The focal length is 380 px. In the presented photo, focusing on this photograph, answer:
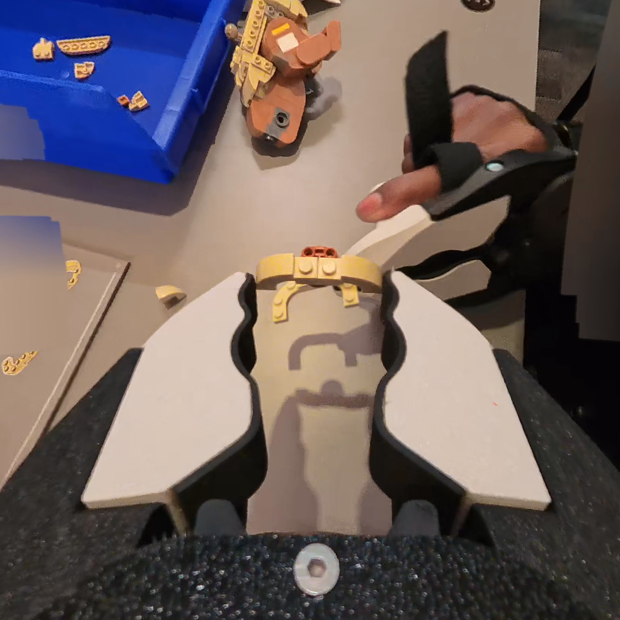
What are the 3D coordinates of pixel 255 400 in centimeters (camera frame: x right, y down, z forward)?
(-1.1, 1.9, 7.9)

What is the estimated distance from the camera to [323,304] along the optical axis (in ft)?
0.932

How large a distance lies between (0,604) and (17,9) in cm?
53.0

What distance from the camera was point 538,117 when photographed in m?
0.207

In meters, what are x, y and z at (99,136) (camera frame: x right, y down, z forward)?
(-0.143, -0.119, 0.267)

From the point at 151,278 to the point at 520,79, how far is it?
0.377 meters

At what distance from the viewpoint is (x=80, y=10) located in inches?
15.05

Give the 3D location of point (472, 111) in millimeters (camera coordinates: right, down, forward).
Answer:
(96, -117, 222)

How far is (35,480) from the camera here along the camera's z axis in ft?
0.212

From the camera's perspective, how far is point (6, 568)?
0.054 meters

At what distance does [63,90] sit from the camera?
0.733 feet

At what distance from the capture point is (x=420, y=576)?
0.048 metres

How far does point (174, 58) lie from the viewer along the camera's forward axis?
361mm

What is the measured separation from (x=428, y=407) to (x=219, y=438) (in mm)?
41

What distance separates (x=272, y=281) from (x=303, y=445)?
15.3 cm

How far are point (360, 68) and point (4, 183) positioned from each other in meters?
0.325

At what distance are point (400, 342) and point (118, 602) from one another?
0.071 m

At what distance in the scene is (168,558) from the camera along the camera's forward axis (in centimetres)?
5.1
